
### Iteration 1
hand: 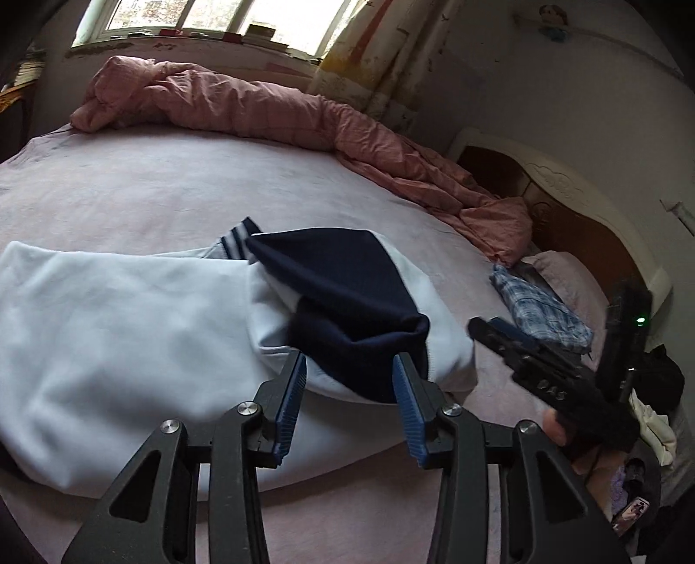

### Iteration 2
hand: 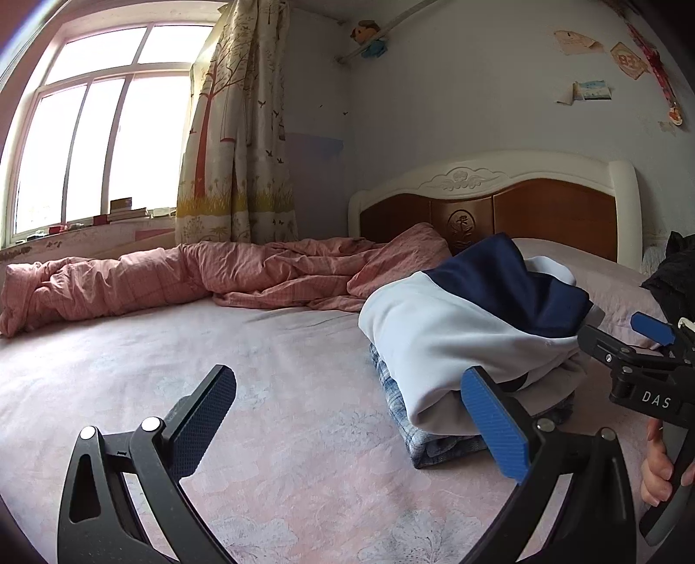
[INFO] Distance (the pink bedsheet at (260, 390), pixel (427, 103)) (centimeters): 139.9
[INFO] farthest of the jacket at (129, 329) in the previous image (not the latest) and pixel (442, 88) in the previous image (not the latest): pixel (442, 88) in the previous image (not the latest)
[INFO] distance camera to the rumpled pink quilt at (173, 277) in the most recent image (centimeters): 78.3
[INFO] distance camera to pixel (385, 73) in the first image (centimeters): 85.1
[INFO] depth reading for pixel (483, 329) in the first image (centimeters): 18.8
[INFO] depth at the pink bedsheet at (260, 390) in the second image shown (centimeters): 32.3
